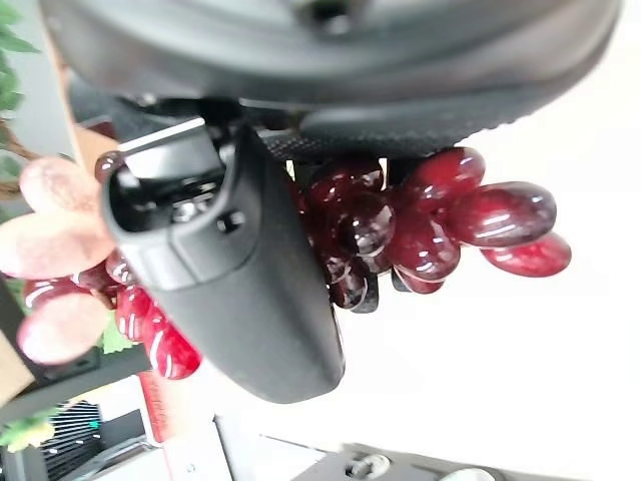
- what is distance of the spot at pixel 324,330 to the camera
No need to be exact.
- Looks like 8 centimeters.
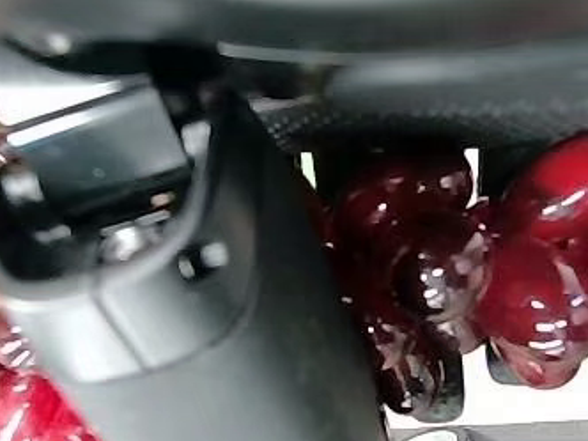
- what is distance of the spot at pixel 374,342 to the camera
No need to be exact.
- Looks like 9 centimeters.
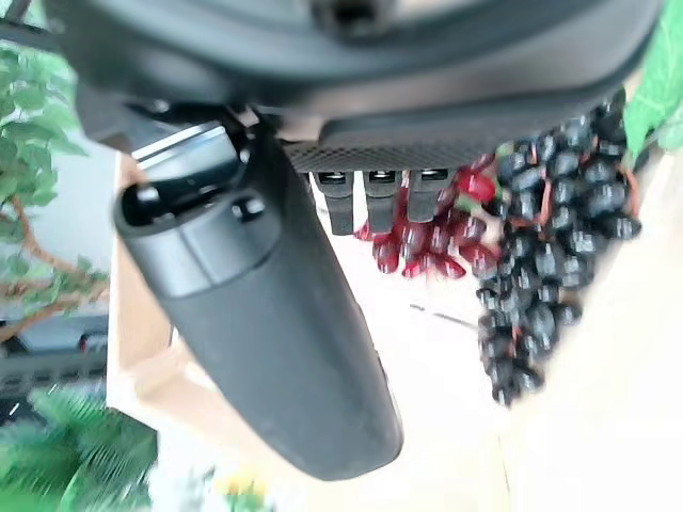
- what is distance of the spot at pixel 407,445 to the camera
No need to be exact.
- Looks like 31 centimeters.
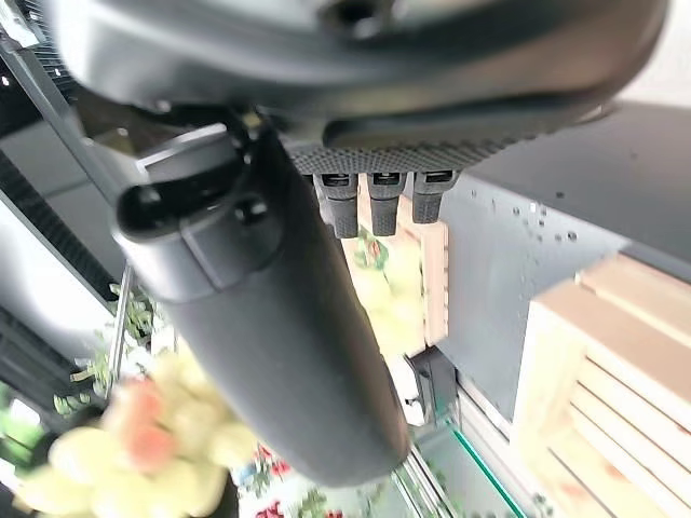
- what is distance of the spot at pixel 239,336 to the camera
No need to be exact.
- Looks like 6 centimeters.
